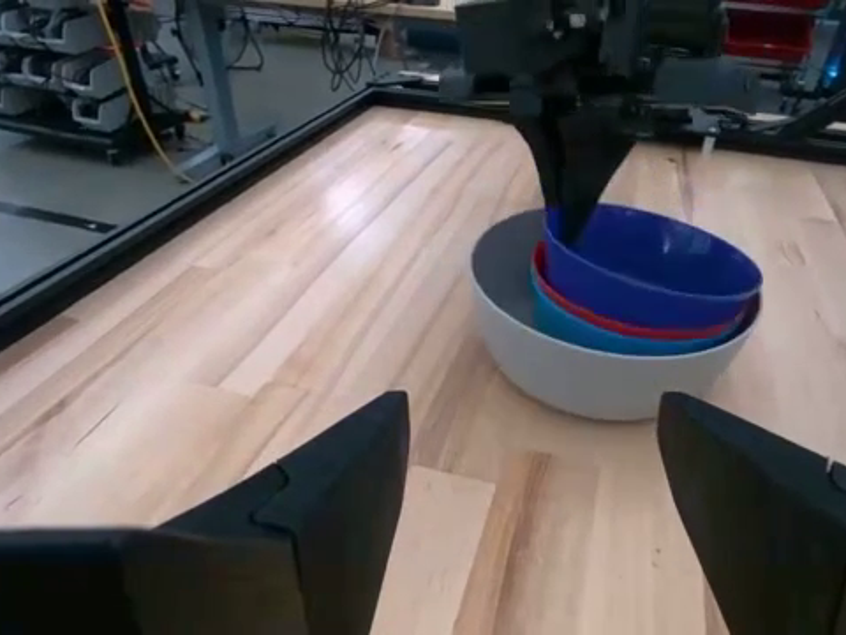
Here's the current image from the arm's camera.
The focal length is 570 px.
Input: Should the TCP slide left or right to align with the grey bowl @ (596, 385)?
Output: right
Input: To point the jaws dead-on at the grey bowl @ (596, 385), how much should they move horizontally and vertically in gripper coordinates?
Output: right 42 mm, down 65 mm
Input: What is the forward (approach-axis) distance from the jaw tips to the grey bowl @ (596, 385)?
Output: about 148 mm
